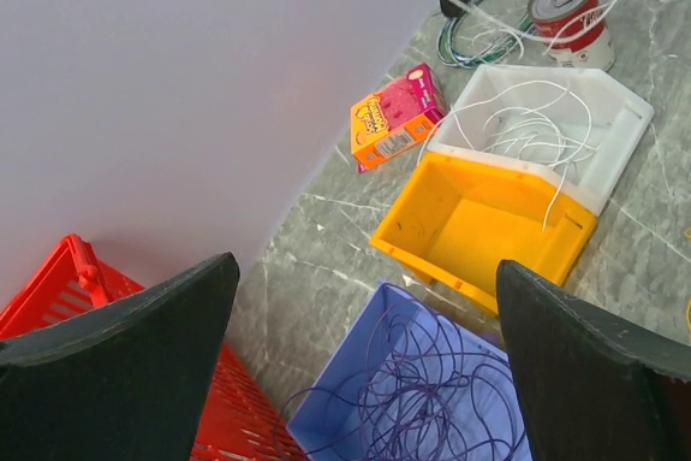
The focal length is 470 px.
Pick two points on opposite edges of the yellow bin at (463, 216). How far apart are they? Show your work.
True span ≈ 18.4 cm
Edges: (405, 185), (565, 277)
Apparent span = √((565 - 405)² + (277 - 185)²) = 185 px
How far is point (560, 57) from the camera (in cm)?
51.4
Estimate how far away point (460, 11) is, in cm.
38.2
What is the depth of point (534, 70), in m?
0.48
